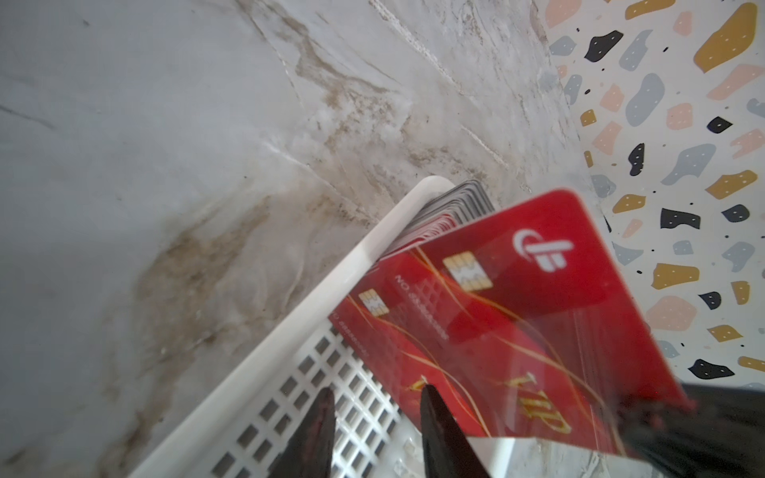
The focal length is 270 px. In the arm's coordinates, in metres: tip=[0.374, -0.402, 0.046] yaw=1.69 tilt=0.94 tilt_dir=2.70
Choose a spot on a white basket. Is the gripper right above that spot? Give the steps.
White basket: pixel (229, 445)
Where the gripper would land: (342, 388)
Error right in the image ~ -0.043 m
Error up in the image ~ -0.011 m
Image right, in the arm's axes = (cos(yaw), sin(yaw)) = (cos(1.69), sin(1.69)) = (-0.119, 0.993)
Image up, in the arm's axes = (-sin(yaw), cos(yaw)) = (-0.993, -0.119)
Move = error right * image right + error up * image up = -0.043 * (-0.119, 0.993) + (-0.011) * (-0.993, -0.119) = (0.016, -0.041) m
Target = tip + move = (0.374, -0.402) + (0.016, -0.041) = (0.390, -0.443) m
Length of the move = sqrt(0.016**2 + (-0.041)**2) = 0.044 m
Lined up (within 0.02 m)? 0.044 >= 0.02, so no
